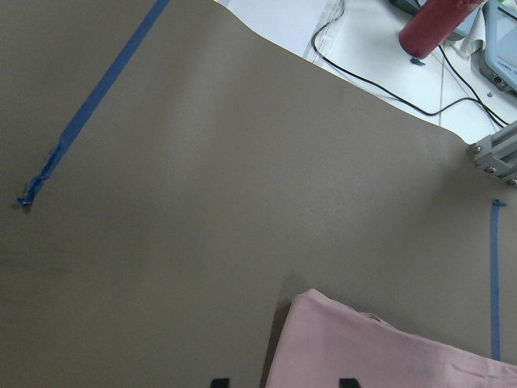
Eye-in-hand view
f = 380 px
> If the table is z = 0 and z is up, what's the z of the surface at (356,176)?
It's 0.0 in up.
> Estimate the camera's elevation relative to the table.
It's 10.6 in up.
